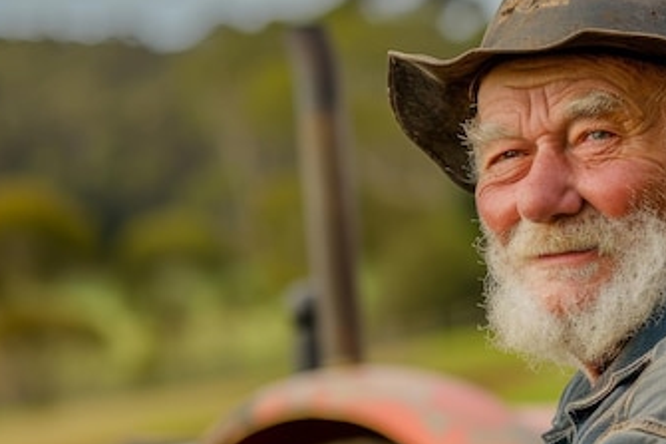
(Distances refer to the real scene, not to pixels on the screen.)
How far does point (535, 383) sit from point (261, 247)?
271 cm

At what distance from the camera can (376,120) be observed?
384 inches

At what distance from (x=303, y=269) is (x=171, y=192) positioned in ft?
3.50

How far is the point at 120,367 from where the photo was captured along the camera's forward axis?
28.7 feet

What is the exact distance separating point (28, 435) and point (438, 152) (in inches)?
251

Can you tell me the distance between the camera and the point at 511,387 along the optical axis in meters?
7.98

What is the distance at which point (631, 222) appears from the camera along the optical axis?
5.49 ft

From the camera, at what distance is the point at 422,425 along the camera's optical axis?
2.09 metres

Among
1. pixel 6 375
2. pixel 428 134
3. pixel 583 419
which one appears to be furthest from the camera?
pixel 6 375

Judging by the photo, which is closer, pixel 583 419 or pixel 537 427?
pixel 583 419

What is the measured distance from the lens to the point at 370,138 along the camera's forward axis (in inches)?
384

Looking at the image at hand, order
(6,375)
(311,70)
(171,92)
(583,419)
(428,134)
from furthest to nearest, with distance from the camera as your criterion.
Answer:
(171,92) → (6,375) → (311,70) → (428,134) → (583,419)

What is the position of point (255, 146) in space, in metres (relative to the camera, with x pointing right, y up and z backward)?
(-0.55, 0.53, -9.89)

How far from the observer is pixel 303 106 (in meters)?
3.37

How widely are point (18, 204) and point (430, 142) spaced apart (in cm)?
691

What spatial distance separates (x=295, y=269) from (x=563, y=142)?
7.98m

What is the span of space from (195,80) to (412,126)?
7.95 meters

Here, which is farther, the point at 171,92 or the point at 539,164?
the point at 171,92

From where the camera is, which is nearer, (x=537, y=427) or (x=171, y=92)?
(x=537, y=427)

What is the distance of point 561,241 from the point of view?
5.58 ft

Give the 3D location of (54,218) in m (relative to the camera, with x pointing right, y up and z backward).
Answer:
(-1.72, 0.02, -8.72)

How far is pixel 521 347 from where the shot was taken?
1790 millimetres

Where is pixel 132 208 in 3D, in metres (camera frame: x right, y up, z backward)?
(-1.33, 0.09, -9.34)
